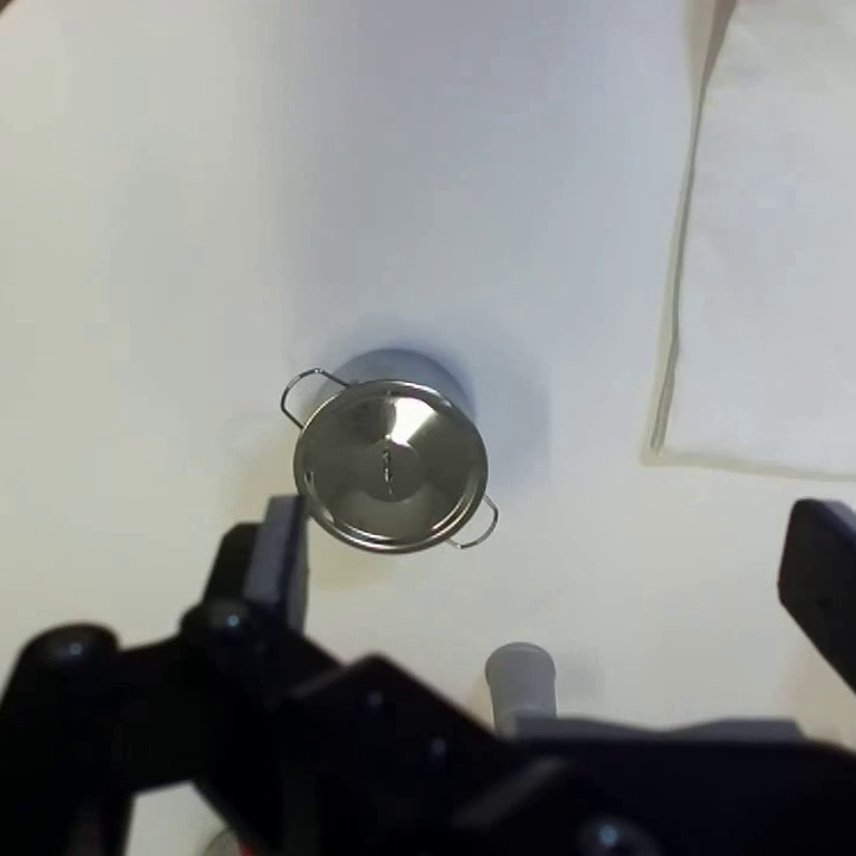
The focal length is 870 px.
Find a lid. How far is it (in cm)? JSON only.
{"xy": [389, 505], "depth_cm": 44.5}
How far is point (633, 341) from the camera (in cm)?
47.4
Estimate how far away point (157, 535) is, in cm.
56.0
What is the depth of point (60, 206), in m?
0.478
